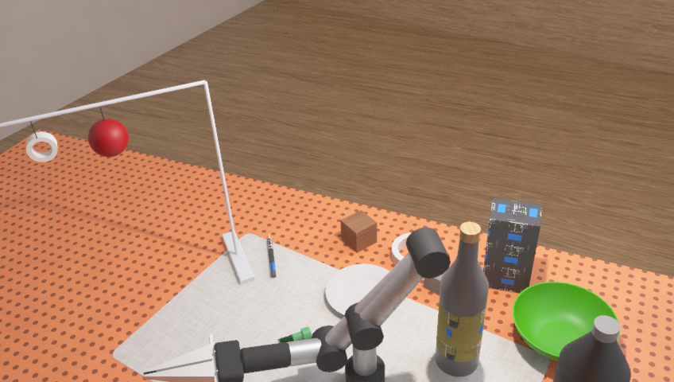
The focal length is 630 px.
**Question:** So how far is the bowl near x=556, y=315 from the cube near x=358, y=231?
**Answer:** 0.42 metres

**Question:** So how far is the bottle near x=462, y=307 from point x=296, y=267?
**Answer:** 0.44 metres

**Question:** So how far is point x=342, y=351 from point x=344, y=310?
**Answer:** 0.17 metres

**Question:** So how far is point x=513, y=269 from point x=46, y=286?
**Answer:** 0.95 metres

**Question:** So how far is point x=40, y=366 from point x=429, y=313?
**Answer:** 0.72 metres

